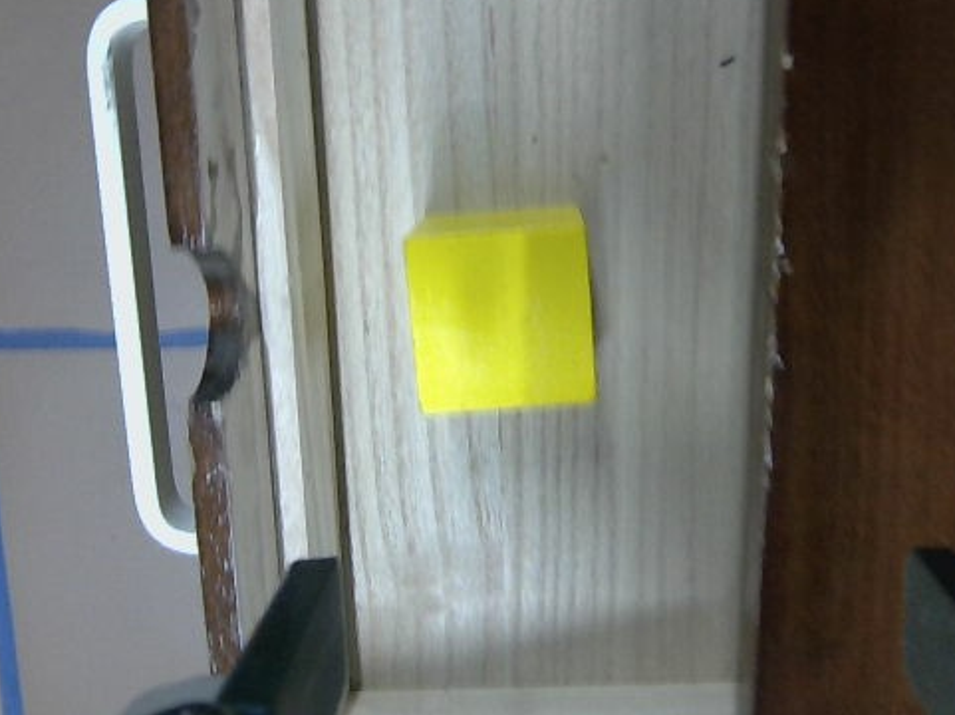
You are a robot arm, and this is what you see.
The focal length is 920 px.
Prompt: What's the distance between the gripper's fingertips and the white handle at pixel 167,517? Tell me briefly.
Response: Around 175 millimeters, I'd say.

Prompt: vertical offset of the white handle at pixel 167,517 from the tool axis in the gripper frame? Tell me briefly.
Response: Go 38 millimeters down.

